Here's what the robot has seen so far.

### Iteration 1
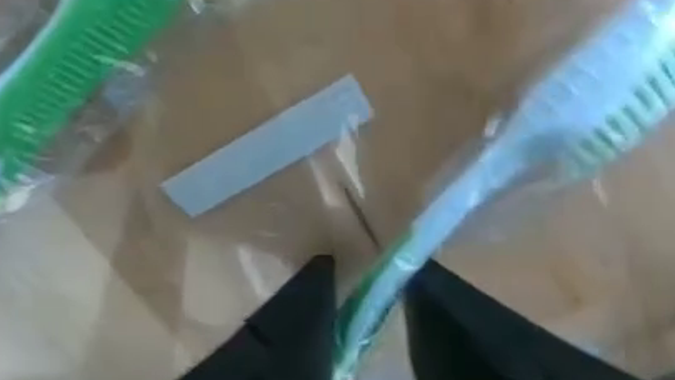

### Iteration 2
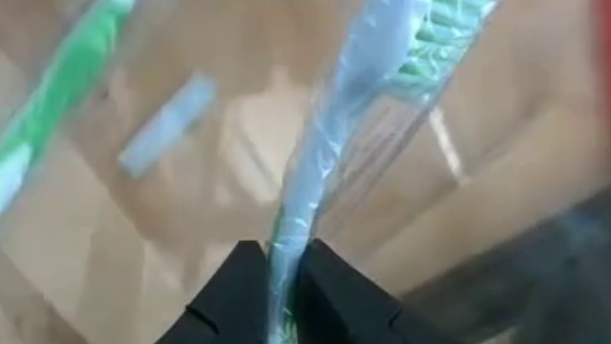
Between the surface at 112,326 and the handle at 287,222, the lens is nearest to the handle at 287,222.
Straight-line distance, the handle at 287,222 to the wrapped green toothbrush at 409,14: 0.043 metres.
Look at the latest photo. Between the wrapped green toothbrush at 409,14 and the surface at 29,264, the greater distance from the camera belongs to the surface at 29,264.
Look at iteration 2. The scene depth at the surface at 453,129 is 0.189 metres.
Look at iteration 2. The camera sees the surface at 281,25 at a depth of 0.163 metres.
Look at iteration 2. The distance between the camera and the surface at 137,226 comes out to 0.178 metres.
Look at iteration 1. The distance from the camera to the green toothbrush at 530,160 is 0.094 metres.
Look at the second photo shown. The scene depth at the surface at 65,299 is 0.183 metres.
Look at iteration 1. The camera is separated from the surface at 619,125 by 0.091 metres.
